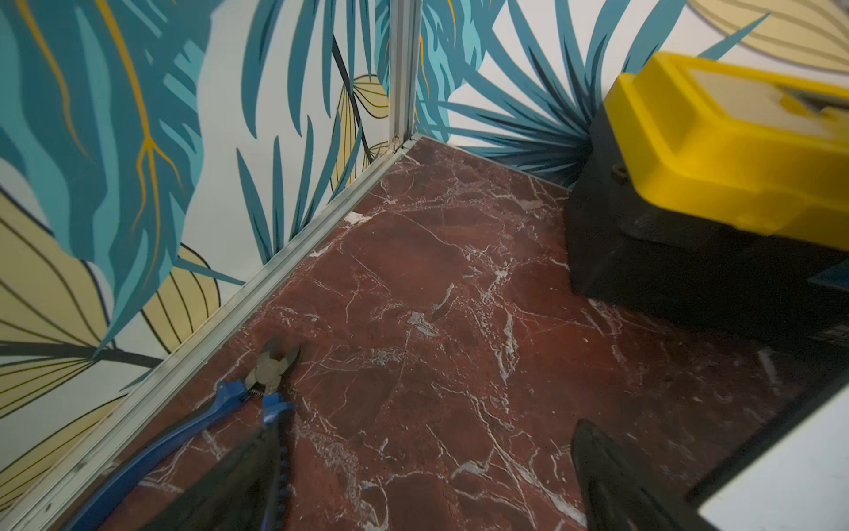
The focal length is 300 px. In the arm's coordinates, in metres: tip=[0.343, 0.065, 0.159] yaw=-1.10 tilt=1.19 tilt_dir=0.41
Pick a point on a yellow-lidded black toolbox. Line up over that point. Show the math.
Yellow-lidded black toolbox: pixel (709, 202)
Going straight down, the gripper lands at: (390, 491)
Gap right in the image: about 0.192 m
Gap up in the image: about 0.135 m
Image right, in the arm's axes = (cos(yaw), sin(yaw)) = (cos(-1.10), sin(-1.10)) = (0.454, -0.891)
Image up, in the arm's axes = (-sin(yaw), cos(yaw)) = (0.891, 0.454)
Move = gap right * image right + gap up * image up = 0.192 * (0.454, -0.891) + 0.135 * (0.891, 0.454) = (0.207, -0.110) m
Goal = tip + move = (0.343, 0.065) + (0.207, -0.110) = (0.550, -0.045) m
Length of the move = sqrt(0.207^2 + (-0.110)^2) = 0.234 m
Lined up before the move (within 0.02 m)? 0.234 >= 0.02, so no
